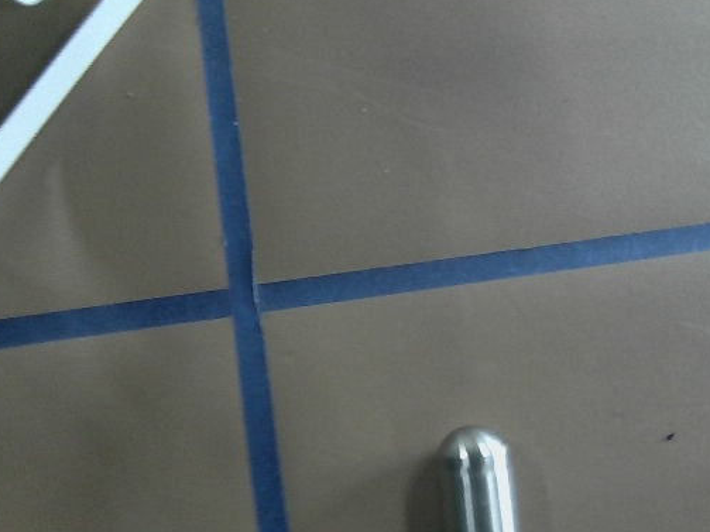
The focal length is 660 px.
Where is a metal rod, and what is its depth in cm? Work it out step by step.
Location: (480, 500)
Opposite edges: (450, 530), (517, 523)
Apparent size = √((517 - 450)² + (530 - 523)²) = 67 px
True size ≈ 2.2 cm
Depth = focal length · true size / apparent size = 660 · 2.2 / 67 = 21.7 cm
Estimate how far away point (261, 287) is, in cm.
22.5
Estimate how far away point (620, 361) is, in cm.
22.7
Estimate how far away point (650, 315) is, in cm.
23.0
